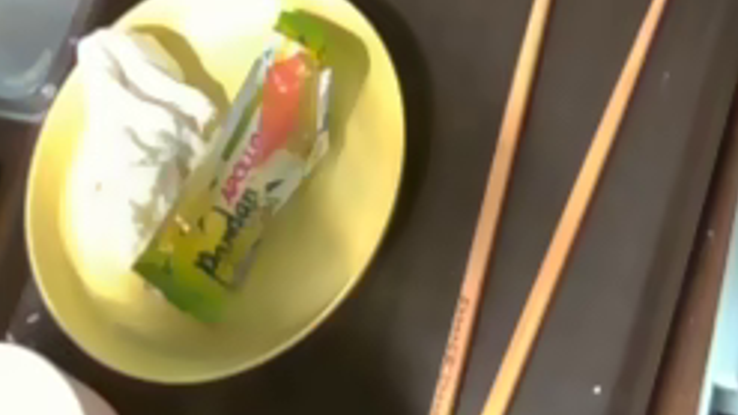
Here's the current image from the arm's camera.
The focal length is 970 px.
In the real world, the longest dimension of the snack wrapper is about 127 millimeters.
The camera sees the snack wrapper at a depth of 411 millimeters.
The plate seen at column 210, row 16 sits 447 millimeters from the camera.
